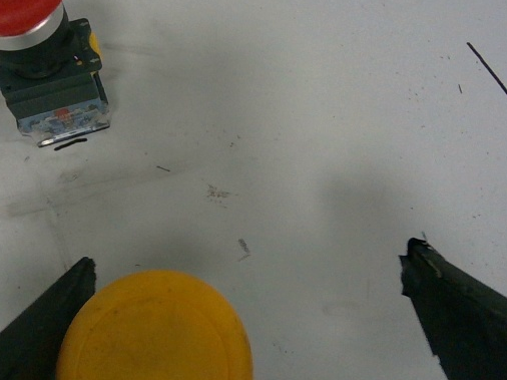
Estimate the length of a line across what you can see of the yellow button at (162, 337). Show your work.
Actual size ≈ 3.5 cm
Opposite edges: (65, 337), (245, 337)
Apparent size = 245 - 65 = 180 px
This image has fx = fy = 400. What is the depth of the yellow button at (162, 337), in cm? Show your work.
Distance from the camera = focal length × actual size / apparent size = 400 × 3.5 / 180 = 7.8 cm
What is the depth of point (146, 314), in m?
0.07
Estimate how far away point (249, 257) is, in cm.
15.8
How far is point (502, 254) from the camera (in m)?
0.16
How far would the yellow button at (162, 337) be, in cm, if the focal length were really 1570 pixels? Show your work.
Distance from the camera = focal length × actual size / apparent size = 1570 × 3.5 / 180 = 30.5 cm
